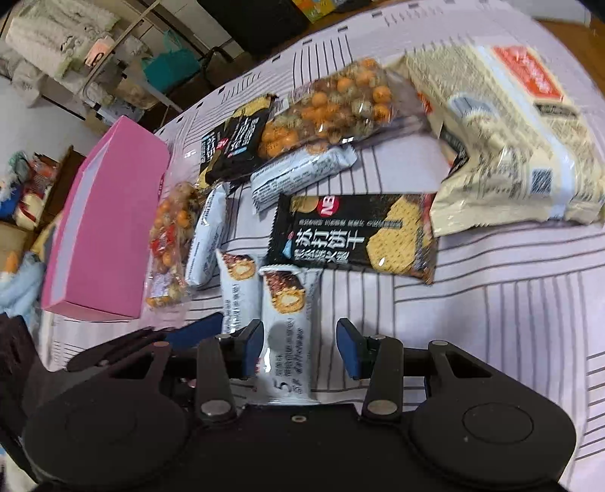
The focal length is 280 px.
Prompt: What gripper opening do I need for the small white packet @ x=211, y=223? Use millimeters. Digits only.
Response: 25

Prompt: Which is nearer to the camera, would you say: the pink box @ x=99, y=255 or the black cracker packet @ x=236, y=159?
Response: black cracker packet

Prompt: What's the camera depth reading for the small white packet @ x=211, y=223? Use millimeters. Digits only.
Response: 240

